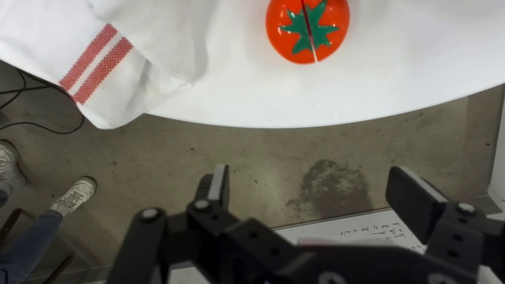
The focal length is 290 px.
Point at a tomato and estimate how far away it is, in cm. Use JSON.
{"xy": [307, 23], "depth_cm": 19.4}
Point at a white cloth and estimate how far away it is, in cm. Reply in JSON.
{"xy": [109, 46], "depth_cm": 21.5}
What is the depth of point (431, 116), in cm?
117.5
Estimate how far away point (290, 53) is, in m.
0.211
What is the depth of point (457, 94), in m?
0.270
